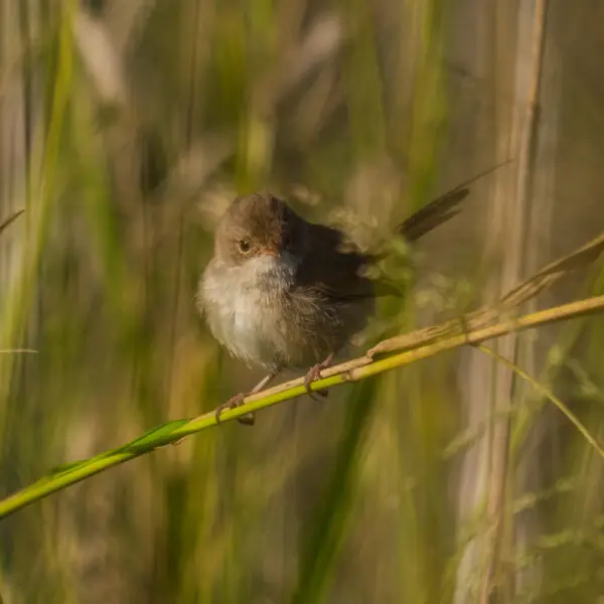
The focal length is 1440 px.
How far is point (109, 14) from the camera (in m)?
0.41
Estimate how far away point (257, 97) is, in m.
0.38
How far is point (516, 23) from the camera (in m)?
0.34
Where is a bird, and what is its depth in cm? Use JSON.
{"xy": [294, 286], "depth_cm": 41.1}
